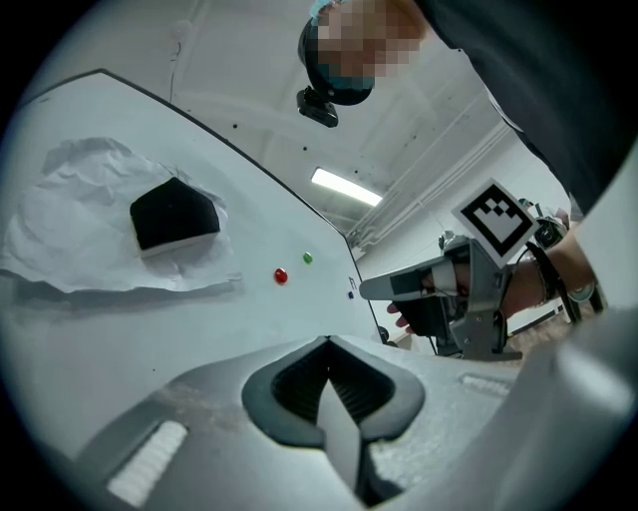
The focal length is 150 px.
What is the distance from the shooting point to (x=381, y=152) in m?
2.372

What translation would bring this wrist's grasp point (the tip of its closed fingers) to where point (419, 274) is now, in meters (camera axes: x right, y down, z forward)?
(0.083, -0.038, 0.018)

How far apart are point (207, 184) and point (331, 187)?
1.859m

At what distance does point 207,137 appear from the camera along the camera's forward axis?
0.265m

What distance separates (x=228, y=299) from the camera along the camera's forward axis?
0.593ft

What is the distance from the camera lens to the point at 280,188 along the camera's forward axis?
48.1 centimetres

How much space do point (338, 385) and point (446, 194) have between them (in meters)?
3.628

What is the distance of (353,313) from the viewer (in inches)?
19.36

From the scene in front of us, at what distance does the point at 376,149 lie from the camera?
231.7cm

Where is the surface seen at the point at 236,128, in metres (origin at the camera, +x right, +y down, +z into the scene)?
(-1.209, -1.834, 1.554)

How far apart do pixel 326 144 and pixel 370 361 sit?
2.781 meters

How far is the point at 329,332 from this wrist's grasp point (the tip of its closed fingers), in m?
0.251

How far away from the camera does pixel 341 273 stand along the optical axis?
0.573 metres

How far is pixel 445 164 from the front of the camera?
7.345 ft

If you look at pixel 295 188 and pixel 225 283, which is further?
pixel 295 188

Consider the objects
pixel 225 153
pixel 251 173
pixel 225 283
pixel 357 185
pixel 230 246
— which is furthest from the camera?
pixel 357 185

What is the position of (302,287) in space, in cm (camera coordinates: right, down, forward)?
(-4.5, 6.7, 33.3)

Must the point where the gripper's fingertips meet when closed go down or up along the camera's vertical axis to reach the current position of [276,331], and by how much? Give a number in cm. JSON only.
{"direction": "down", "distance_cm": 6.4}

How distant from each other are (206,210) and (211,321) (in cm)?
14.5

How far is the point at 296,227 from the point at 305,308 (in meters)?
0.249

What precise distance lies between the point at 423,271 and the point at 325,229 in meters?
0.565

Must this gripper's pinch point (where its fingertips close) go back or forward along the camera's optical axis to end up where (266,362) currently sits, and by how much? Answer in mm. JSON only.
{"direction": "back", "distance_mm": 48}

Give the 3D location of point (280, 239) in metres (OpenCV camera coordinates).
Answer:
(-0.100, -0.046, 0.349)

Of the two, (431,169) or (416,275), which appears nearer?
(416,275)

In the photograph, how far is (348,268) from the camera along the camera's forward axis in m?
0.669

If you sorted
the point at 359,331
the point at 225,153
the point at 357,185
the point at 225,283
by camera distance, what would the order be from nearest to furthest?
1. the point at 225,283
2. the point at 225,153
3. the point at 359,331
4. the point at 357,185

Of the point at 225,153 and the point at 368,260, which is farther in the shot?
the point at 368,260
